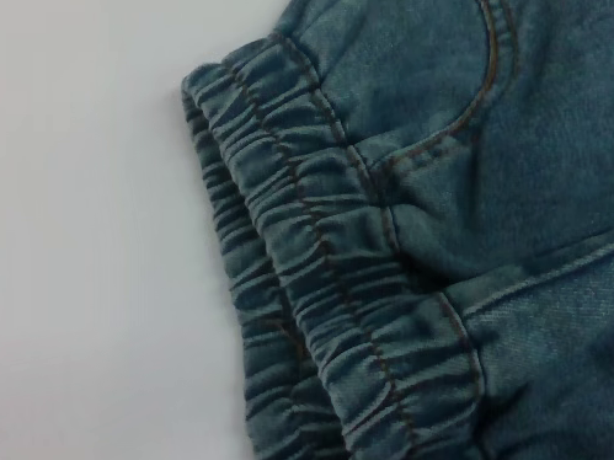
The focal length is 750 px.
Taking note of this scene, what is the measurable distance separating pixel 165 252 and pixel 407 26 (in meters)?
0.112

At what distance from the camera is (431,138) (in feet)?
0.803

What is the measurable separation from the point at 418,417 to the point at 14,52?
192mm

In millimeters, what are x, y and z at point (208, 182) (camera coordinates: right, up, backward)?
(-33, 16, -249)

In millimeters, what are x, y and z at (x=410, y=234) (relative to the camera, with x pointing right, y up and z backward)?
(32, -1, -231)

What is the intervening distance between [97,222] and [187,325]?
0.048 metres

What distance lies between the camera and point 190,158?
0.255 meters

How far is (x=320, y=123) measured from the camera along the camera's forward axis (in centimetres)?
24.6

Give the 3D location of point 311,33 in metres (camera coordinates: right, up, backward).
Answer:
(0.002, 0.067, -0.256)

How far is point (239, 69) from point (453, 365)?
0.120 m

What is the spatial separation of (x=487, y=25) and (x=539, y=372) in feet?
0.387

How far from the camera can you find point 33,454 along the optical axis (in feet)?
0.742

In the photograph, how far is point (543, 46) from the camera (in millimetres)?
253

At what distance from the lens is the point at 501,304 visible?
8.70 inches

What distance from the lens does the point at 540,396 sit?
0.710 ft

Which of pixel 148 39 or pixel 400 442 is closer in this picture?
pixel 400 442

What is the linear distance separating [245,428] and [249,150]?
87 mm

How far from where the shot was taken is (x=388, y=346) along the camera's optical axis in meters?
0.217

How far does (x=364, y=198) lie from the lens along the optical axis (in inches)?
9.29
